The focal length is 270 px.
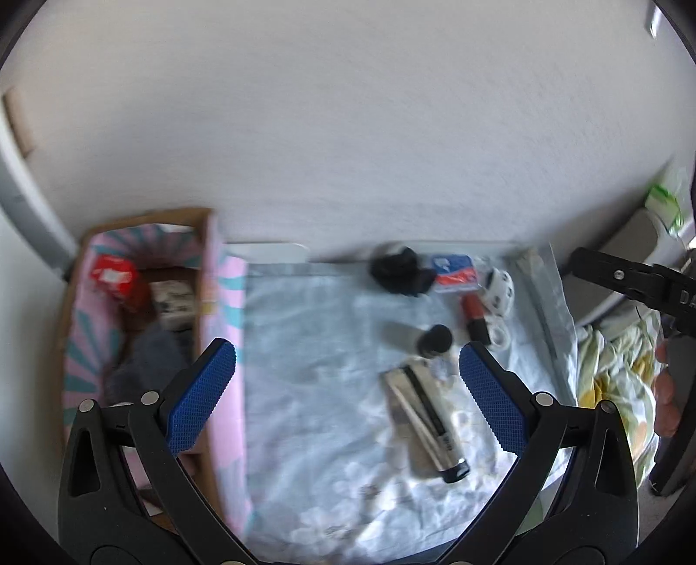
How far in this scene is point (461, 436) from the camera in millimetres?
243

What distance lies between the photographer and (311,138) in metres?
0.198

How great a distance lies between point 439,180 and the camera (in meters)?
0.242

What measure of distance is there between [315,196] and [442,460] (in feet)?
0.998

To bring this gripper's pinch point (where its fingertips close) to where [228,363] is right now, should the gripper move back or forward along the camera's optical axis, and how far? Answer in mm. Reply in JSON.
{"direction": "back", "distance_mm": 35}

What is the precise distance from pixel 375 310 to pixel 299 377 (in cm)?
11.9

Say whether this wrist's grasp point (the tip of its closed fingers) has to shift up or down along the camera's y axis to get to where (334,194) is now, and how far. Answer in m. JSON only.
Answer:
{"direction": "up", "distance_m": 0.115}

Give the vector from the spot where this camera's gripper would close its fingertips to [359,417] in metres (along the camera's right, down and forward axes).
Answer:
(0.014, 0.110, 0.117)

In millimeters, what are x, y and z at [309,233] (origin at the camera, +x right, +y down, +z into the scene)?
(-42, -49, 303)

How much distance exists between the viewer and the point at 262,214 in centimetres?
26.9

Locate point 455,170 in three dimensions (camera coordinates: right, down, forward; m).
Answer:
(0.106, -0.103, 0.231)

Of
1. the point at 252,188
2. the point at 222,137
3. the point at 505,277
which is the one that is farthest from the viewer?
the point at 505,277

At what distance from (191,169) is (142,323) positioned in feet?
0.619

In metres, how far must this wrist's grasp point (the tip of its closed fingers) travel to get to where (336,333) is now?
0.166

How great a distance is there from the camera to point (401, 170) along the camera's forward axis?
0.763ft

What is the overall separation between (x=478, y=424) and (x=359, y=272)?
244 mm

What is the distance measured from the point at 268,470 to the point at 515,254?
464 millimetres

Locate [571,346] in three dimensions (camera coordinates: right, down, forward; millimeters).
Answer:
(353, 110, 297)

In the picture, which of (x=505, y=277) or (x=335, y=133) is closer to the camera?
(x=335, y=133)

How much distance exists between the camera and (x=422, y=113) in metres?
0.180

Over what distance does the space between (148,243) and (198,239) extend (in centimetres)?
6.5

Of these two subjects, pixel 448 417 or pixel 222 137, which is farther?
pixel 448 417

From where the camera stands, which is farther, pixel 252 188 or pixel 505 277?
pixel 505 277

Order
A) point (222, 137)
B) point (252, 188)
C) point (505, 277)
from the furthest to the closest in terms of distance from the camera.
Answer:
point (505, 277) > point (252, 188) > point (222, 137)

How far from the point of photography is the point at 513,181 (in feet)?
0.810

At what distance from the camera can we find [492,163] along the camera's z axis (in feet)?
0.729

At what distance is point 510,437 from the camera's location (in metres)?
0.060
